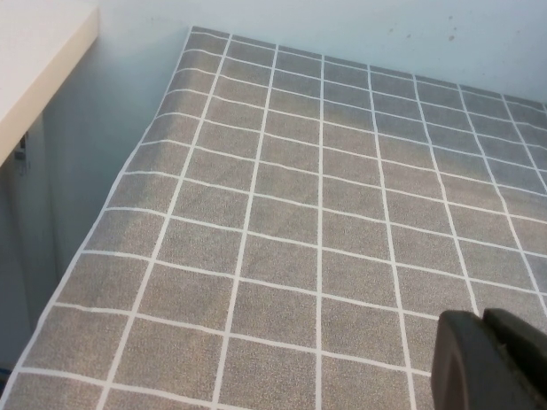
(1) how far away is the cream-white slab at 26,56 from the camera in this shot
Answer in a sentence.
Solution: That's 448 millimetres.
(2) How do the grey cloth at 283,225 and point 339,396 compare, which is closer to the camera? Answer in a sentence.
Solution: Point 339,396 is in front.
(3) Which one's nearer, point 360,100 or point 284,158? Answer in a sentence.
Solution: It looks like point 284,158 is nearer.
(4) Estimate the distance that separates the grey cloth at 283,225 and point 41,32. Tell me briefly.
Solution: Roughly 302 millimetres.
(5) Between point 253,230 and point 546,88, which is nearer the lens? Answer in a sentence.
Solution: The nearer one is point 253,230.
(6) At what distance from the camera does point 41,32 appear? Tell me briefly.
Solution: Close to 485 millimetres.
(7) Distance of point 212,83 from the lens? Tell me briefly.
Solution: Roughly 481 millimetres from the viewpoint.
